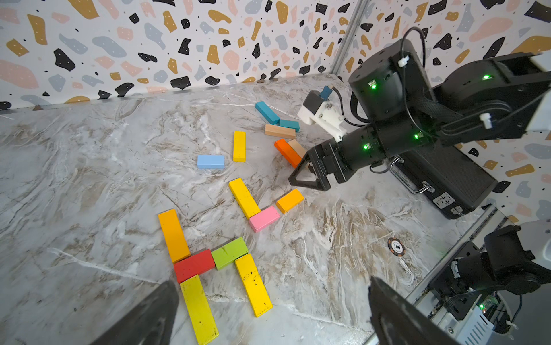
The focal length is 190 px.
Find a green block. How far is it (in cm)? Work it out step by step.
Position in the image: (229, 253)
Edge pixels: (214, 261), (245, 245)
Size in the image = sqrt((245 - 214)**2 + (261 - 245)**2) = 35 px
Physical size ~ 5.8 cm
Distance = focal length * physical size / size in the image = 190 * 5.8 / 35 = 31.5 cm
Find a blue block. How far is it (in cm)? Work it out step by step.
Position in the image: (211, 162)
Edge pixels: (197, 162), (224, 162)
Size in the image = 224 - 197 = 27 px
Physical size ~ 5.9 cm
Distance = focal length * physical size / size in the image = 190 * 5.9 / 27 = 41.5 cm
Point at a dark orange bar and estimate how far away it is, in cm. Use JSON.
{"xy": [288, 152], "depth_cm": 50.8}
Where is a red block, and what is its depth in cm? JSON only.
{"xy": [195, 266], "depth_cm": 32.0}
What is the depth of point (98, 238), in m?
0.327
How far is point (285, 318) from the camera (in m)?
0.319
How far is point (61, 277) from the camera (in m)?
0.290
